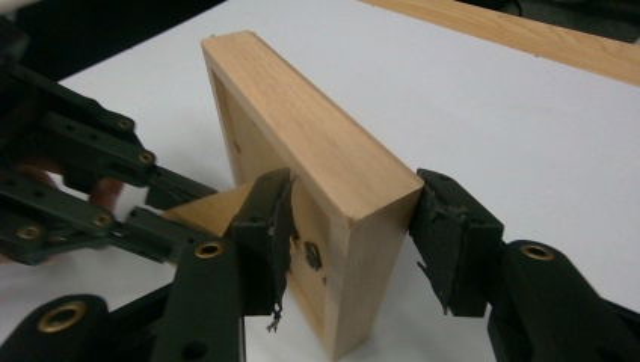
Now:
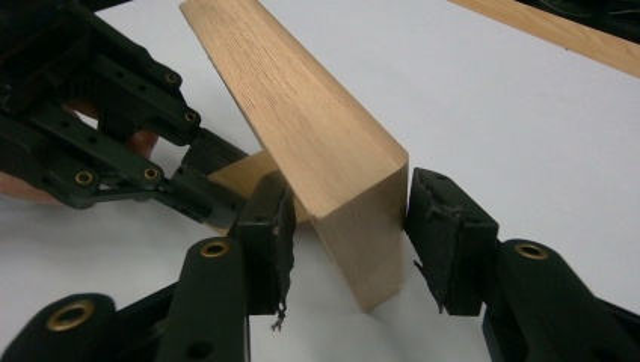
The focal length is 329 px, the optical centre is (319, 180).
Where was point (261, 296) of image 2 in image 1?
on the gripper
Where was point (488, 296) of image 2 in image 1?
on the gripper
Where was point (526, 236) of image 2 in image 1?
hidden
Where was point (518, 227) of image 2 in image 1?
hidden
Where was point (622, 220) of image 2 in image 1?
[601, 236]
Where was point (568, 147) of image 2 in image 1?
[541, 160]
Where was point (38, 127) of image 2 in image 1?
out of view
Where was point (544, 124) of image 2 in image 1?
[516, 138]
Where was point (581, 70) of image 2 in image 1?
[553, 76]
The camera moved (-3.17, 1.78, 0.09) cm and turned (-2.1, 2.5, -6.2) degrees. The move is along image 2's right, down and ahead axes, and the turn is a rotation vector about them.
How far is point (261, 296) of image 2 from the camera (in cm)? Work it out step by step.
Match in image 1: it moves with the camera, so can't triangulate
Depth by eye ≈ 7.7 cm
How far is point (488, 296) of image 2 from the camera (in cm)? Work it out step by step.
Match in image 1: it moves with the camera, so can't triangulate
Depth by eye ≈ 7.3 cm
